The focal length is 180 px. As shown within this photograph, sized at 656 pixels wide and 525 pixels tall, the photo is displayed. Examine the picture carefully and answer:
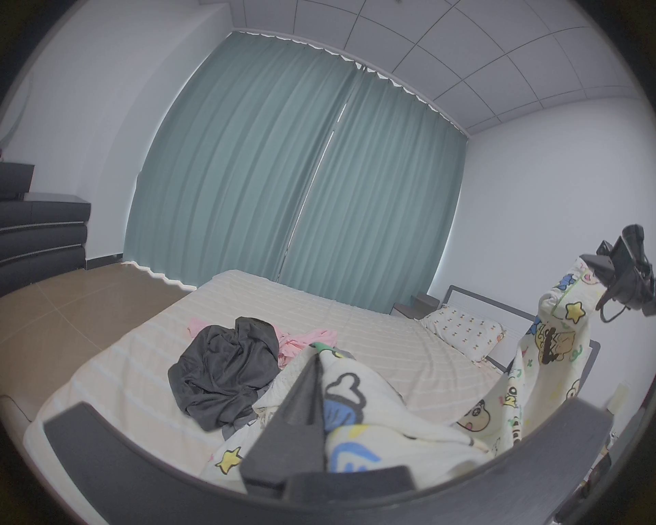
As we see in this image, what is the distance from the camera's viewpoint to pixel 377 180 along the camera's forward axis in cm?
156.8

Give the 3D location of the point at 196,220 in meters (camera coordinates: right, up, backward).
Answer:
(-1.149, 0.370, -1.331)

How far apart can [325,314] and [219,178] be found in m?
1.418

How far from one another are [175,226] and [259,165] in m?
0.956

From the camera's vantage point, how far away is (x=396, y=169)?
1.583m

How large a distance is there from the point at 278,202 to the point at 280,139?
57.5 centimetres

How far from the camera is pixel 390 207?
5.383 feet

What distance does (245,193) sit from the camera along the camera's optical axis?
137.1cm

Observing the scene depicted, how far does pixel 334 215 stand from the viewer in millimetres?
1548

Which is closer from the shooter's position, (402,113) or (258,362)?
(258,362)

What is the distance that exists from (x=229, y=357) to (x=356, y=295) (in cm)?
148.6

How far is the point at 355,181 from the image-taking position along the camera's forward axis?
1.532m

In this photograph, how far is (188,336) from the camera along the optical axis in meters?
0.417

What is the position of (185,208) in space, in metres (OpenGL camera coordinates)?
(-1.269, 0.481, -1.287)

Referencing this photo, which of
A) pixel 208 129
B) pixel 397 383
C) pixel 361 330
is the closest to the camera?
pixel 397 383

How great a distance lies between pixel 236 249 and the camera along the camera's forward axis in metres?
1.439

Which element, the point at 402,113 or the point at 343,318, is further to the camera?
the point at 402,113

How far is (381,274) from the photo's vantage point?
172.3 centimetres

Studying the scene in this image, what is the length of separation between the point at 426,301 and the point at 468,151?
2012 millimetres

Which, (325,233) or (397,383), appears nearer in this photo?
(397,383)

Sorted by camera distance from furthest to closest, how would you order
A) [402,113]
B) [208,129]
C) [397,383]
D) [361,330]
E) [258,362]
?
[402,113] > [208,129] > [361,330] > [397,383] > [258,362]

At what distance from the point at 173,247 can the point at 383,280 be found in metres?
2.077

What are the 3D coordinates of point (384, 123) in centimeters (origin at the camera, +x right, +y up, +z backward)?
(59.3, 142.2, -147.6)
